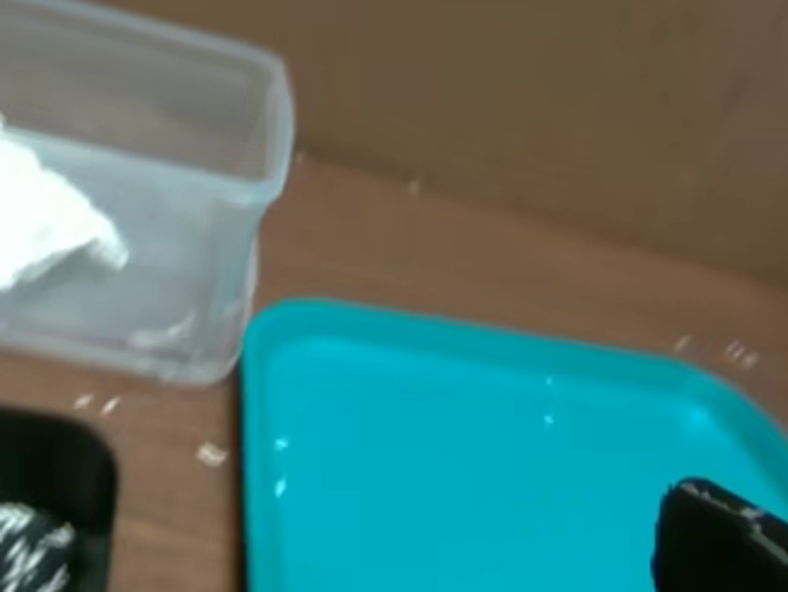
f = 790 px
Operator: Could you estimate how far the large teal tray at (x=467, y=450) is from the fingertips of the gripper, in centimeters? Round it.
Robot: About 30cm.
